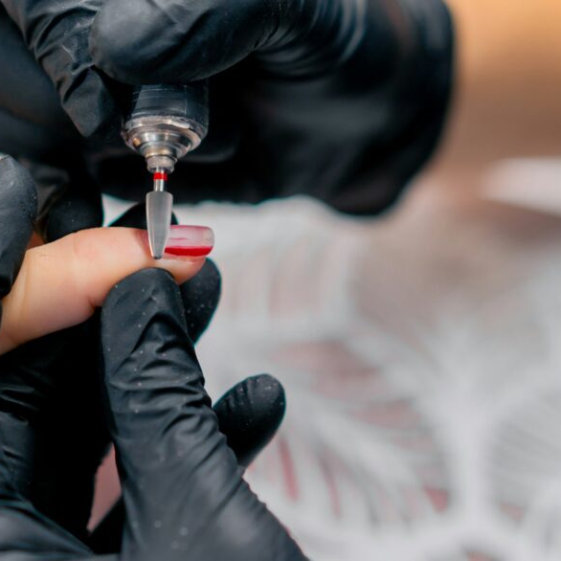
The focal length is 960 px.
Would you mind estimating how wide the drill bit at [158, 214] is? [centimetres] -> 0.6 centimetres
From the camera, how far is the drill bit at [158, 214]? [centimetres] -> 23.0 centimetres
